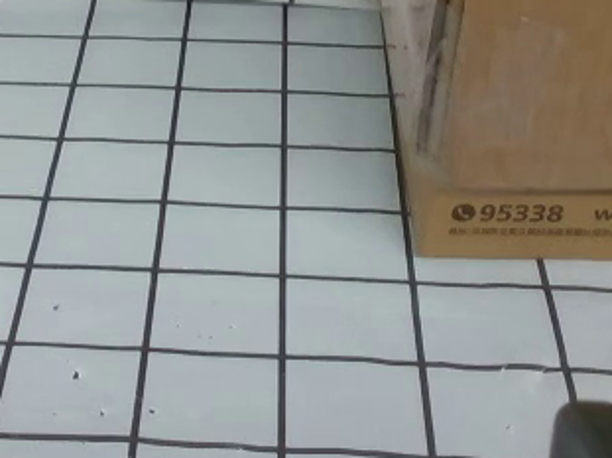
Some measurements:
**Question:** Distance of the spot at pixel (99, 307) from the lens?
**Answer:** roughly 44.5 cm

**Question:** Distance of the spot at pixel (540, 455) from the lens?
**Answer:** roughly 40.7 cm

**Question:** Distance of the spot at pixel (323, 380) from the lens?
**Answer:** roughly 42.5 cm

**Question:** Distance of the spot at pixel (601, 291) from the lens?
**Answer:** roughly 46.6 cm

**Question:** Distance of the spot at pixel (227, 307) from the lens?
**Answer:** roughly 44.9 cm

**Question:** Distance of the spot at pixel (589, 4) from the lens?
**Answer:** roughly 39.0 cm

